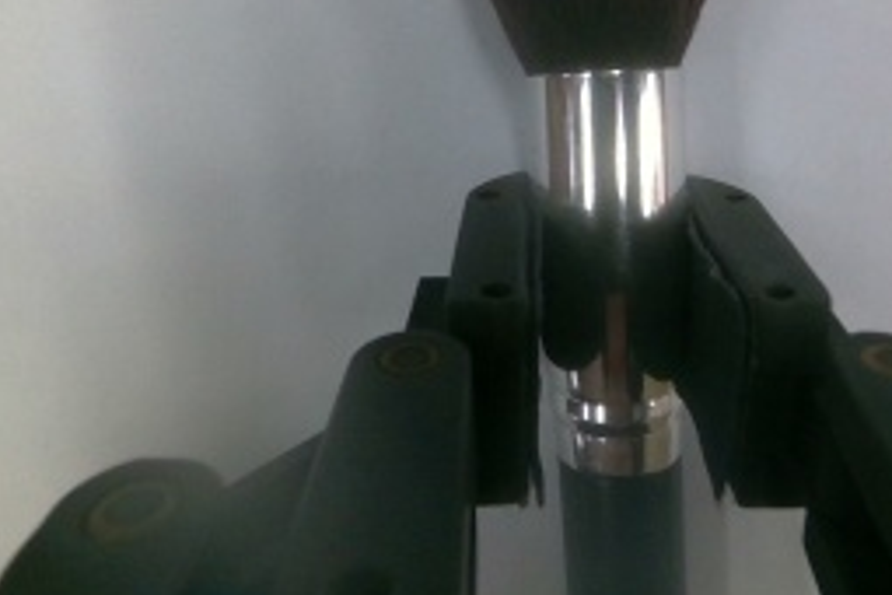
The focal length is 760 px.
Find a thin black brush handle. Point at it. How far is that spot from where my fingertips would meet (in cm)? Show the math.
Where the fingertips would meet: pixel (597, 234), depth ≈ 11.2 cm
Thin black brush handle: pixel (624, 509), depth ≈ 8.5 cm
Ahead = object depth - fingertip depth = 8.5 - 11.2 = -2.7 cm
Right of the fingertips ≈ 0.1 cm
Down from the fingertips ≈ 2.9 cm
Total distance = √(ahead² + right² + down²) = √((-2.7)² + 0.1² + 2.9²) = 4.0 cm
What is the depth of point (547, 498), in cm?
10.4
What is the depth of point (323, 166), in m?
0.108
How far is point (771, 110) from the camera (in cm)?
10.5
